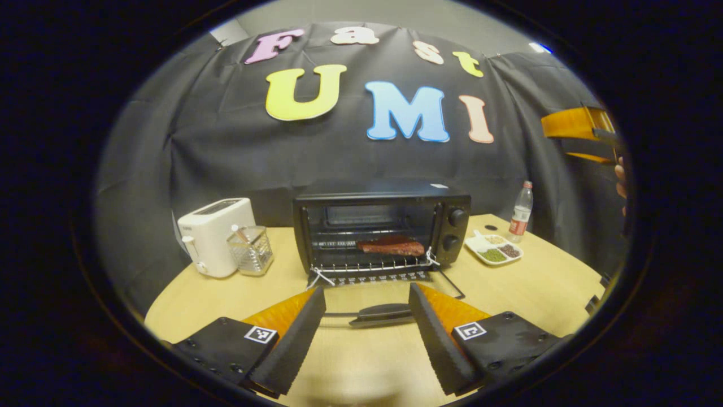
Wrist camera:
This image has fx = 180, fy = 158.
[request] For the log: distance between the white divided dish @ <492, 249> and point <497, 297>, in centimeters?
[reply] about 20.7 centimeters
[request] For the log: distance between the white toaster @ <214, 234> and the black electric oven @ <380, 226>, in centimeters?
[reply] about 45.7 centimeters
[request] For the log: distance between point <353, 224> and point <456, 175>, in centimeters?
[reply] about 54.4 centimeters
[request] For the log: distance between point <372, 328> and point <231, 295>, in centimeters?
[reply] about 30.9 centimeters
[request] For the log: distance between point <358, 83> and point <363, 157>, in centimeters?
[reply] about 37.6 centimeters
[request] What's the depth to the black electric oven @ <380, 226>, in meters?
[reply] about 0.543 meters
